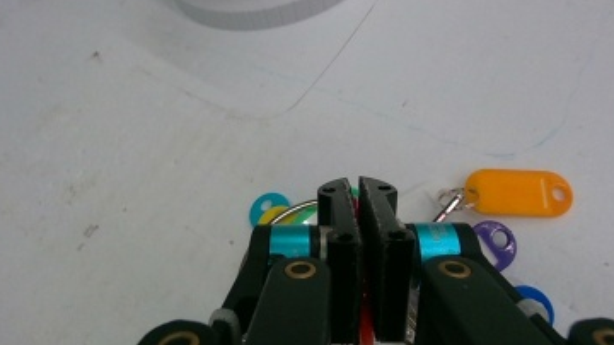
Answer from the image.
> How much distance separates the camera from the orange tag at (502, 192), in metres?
0.166 metres
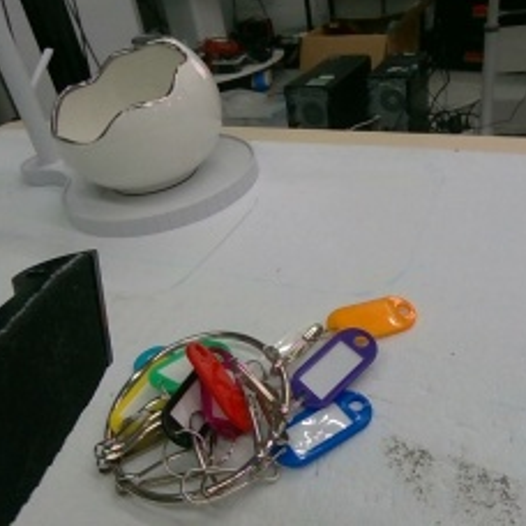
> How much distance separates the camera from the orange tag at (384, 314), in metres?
0.257 metres
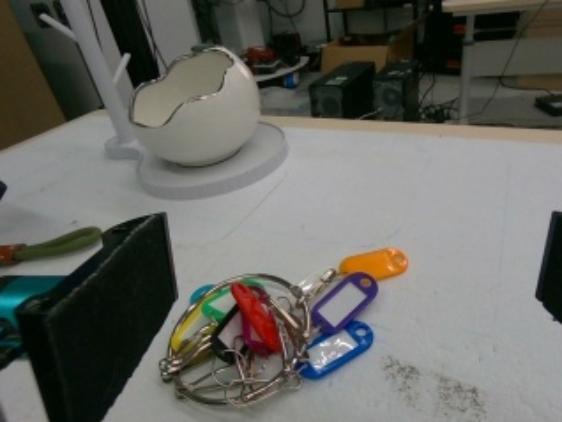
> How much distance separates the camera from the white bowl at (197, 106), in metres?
0.339 metres
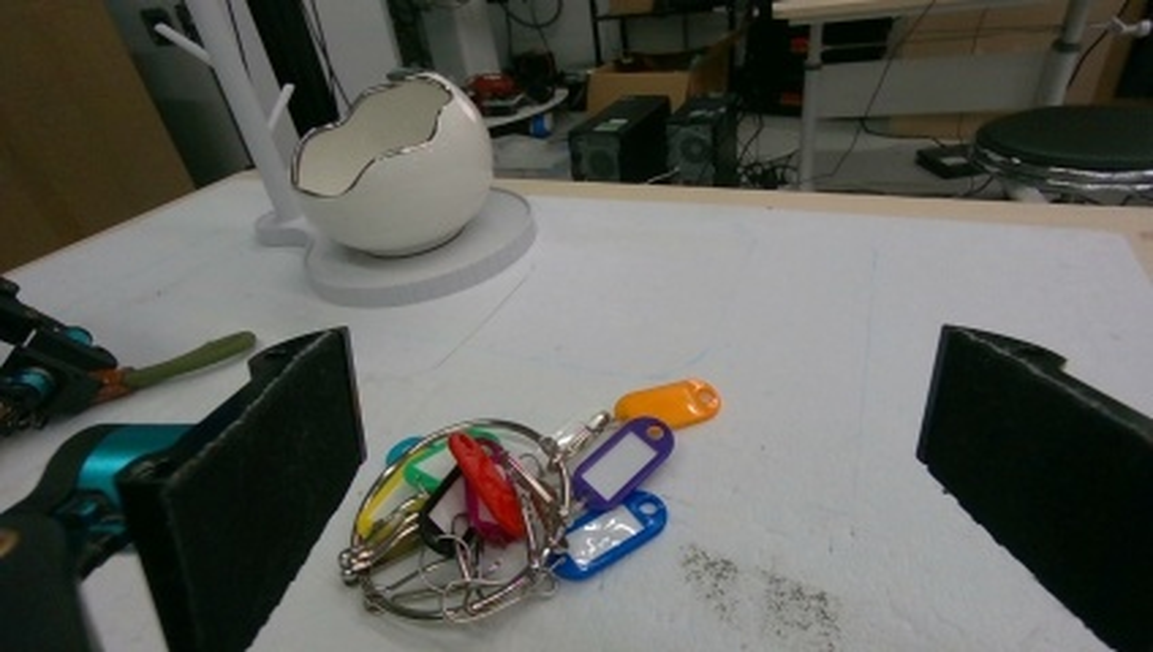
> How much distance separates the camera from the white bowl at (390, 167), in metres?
0.340 metres
